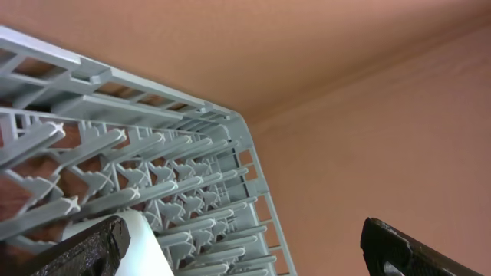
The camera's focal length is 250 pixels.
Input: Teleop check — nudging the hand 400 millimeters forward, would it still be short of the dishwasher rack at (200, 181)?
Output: No.
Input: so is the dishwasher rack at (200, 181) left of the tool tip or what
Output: Yes.
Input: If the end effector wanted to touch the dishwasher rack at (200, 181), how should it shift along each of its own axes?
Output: 52 millimeters to the left, 101 millimeters down, 179 millimeters forward.
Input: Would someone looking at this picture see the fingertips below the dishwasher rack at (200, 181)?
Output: Yes.
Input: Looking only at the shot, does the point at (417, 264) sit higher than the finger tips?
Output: No.
